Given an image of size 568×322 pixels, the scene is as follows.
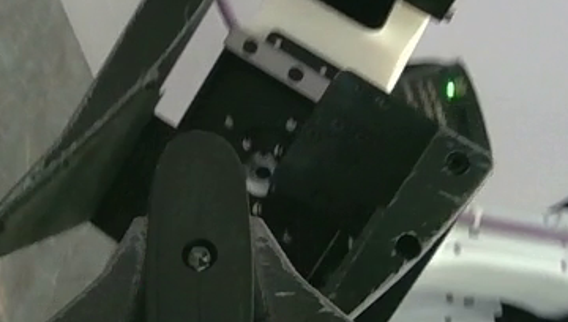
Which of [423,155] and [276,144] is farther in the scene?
[276,144]

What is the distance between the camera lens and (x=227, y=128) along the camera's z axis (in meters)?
0.262

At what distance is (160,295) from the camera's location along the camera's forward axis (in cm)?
9.2

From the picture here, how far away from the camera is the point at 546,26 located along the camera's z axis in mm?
756

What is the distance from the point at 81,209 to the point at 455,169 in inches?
5.05

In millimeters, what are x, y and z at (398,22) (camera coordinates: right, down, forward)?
(41, -51, 256)

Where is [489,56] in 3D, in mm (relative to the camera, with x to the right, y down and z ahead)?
(223, -115, 771)

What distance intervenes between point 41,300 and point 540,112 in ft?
1.876

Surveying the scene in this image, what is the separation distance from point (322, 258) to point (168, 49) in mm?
92

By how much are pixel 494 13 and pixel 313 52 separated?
551mm

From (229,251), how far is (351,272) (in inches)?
4.68

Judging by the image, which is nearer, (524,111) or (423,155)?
(423,155)

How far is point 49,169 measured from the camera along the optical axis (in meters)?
0.194

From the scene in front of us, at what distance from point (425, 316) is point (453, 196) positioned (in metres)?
0.310

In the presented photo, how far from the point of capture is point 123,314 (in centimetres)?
8.8

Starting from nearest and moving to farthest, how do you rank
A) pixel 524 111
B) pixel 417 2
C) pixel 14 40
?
pixel 417 2 → pixel 14 40 → pixel 524 111

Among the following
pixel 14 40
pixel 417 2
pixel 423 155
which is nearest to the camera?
pixel 423 155

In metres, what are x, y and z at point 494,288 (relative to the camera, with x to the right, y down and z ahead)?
(0.136, 0.083, 0.467)

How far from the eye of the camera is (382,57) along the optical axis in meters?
0.259

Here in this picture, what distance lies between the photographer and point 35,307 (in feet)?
1.709

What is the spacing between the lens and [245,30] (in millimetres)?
256

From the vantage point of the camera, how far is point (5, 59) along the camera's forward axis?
0.575 m
